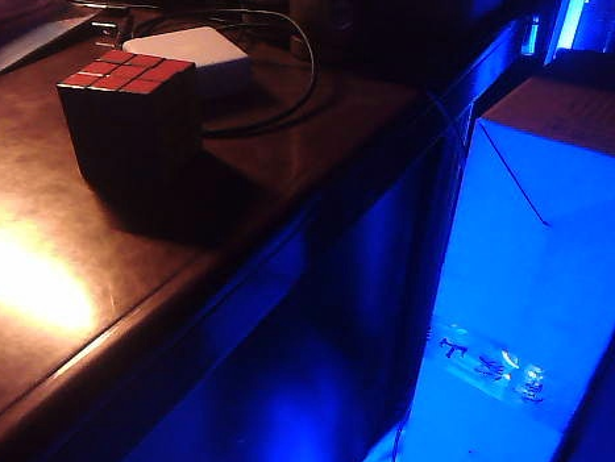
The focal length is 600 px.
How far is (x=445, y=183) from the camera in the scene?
32.47 inches

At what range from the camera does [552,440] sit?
446 mm

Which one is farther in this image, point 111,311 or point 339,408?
point 339,408

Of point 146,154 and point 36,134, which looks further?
point 36,134

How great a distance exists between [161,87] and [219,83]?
0.13m

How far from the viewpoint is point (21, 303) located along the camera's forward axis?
271 millimetres

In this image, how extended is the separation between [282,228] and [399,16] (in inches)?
13.08

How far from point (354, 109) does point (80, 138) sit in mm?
200

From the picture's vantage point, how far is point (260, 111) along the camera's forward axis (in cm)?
44.7

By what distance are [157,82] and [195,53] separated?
0.450 feet

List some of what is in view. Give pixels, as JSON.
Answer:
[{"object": "cable", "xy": [314, 69]}]

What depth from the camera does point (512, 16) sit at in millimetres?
658

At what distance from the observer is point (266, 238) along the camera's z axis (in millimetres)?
328

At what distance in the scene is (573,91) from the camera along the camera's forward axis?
405 millimetres

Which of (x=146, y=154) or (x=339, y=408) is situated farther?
(x=339, y=408)

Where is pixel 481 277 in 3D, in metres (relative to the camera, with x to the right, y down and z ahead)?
(0.120, 0.032, 0.419)

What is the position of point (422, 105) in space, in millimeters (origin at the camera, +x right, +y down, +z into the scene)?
(89, -97, 474)

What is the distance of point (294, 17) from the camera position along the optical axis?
528 millimetres
